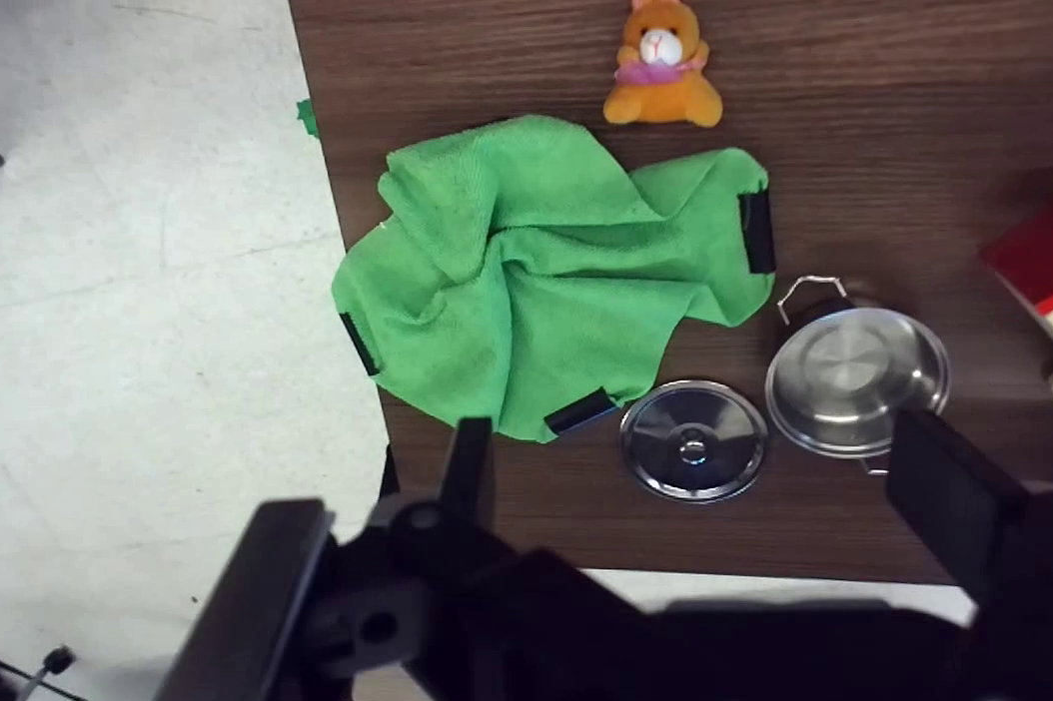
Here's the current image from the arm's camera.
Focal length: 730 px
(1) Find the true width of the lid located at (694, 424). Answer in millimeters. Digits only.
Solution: 96
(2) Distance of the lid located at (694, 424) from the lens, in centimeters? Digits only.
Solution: 48.2
